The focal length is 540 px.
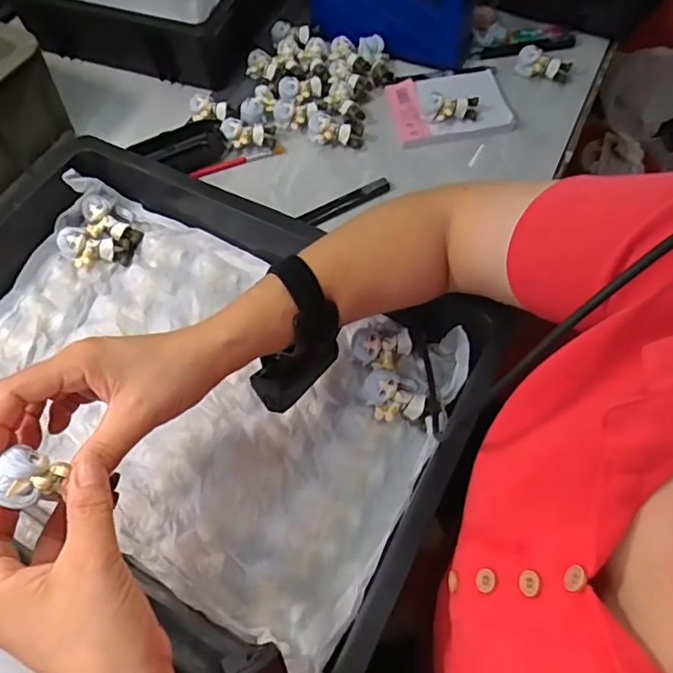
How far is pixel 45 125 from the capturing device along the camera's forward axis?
1.901 feet

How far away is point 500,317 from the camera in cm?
39.2

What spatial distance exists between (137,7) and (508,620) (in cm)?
61.5

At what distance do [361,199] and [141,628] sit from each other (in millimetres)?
426

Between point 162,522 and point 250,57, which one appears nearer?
point 162,522

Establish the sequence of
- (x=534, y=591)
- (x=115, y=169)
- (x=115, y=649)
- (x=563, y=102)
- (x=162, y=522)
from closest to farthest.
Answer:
(x=115, y=649)
(x=534, y=591)
(x=162, y=522)
(x=115, y=169)
(x=563, y=102)

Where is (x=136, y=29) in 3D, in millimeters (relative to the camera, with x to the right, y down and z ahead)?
(-209, -321, 567)

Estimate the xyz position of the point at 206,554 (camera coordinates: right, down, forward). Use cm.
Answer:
(-9.5, 15.9, 39.6)

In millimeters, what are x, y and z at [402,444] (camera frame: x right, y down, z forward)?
(52, 85, 426)

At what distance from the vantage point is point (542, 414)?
27.9 centimetres

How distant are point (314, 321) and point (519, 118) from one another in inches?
13.84

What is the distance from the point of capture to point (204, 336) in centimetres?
32.6

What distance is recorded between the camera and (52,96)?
55.8 cm

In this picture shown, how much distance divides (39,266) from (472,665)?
0.47 m

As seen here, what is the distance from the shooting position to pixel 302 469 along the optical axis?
42.1cm

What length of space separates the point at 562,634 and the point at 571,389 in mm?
109

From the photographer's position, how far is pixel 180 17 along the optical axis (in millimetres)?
545

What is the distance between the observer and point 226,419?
0.43m

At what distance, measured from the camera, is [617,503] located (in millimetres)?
230

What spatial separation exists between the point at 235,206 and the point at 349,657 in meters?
0.34

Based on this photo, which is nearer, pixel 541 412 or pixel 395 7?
pixel 541 412

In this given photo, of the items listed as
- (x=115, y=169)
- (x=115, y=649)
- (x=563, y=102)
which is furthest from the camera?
(x=563, y=102)

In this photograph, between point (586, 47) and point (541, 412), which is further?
point (586, 47)
